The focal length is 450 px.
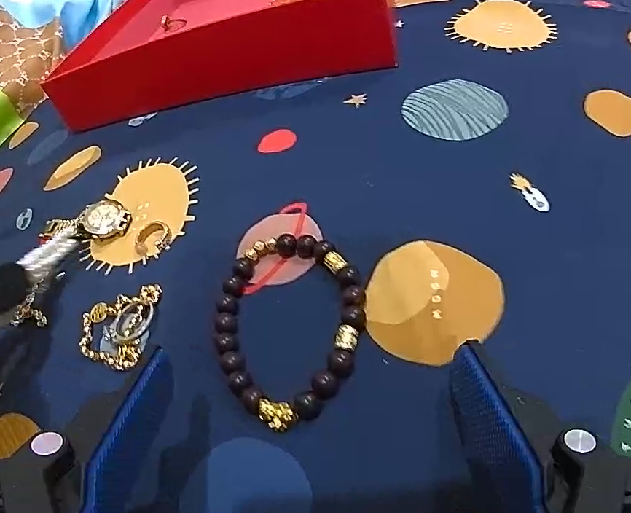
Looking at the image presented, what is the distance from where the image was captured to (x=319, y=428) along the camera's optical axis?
0.416 feet

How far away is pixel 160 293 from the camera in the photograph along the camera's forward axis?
17.6 cm

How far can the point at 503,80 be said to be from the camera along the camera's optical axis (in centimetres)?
20.1

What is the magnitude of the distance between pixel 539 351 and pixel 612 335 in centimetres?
2.5

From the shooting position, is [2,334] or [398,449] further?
[2,334]

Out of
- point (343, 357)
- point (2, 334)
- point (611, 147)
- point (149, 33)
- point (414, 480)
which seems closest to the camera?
point (414, 480)

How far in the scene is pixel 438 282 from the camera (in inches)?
5.73

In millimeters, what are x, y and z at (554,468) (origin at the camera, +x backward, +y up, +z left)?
(-68, -39, -44)

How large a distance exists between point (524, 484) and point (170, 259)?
16.1 cm

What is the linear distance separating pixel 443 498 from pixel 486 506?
0.01m

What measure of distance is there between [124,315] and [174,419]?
5.5cm

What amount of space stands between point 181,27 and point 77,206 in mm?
238

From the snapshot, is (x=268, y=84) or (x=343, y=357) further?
(x=268, y=84)

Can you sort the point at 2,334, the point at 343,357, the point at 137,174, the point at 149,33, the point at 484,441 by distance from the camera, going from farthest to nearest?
the point at 149,33 → the point at 137,174 → the point at 2,334 → the point at 343,357 → the point at 484,441

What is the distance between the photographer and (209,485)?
0.404 feet

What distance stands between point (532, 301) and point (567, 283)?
0.01 metres

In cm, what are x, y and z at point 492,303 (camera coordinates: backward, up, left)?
(-13.5, -1.5, -5.6)

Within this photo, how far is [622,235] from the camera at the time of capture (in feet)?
0.44

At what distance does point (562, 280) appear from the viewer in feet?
0.43

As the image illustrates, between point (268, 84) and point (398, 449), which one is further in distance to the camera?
point (268, 84)

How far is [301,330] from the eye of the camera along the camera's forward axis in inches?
5.88

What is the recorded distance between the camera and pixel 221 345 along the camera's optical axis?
0.15 m

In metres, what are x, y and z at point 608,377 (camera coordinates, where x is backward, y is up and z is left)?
(-0.109, -0.036, -0.086)
